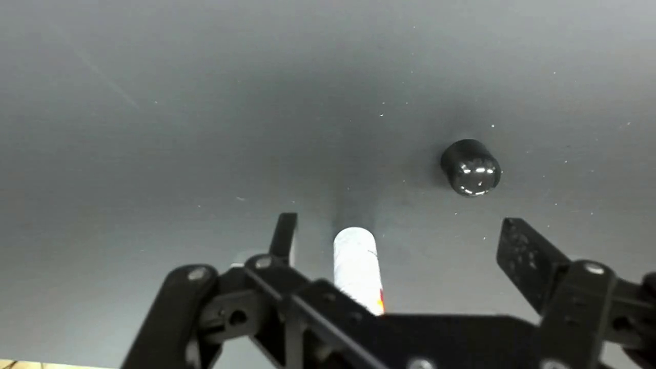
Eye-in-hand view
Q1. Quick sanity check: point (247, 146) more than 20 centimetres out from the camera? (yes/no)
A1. Yes

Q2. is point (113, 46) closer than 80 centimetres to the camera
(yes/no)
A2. Yes

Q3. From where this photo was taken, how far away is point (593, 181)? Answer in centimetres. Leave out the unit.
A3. 44.1

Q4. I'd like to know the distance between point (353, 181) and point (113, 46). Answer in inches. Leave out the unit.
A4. 11.2

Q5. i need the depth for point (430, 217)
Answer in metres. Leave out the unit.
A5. 0.466

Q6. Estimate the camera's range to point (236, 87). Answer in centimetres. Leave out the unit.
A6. 38.8

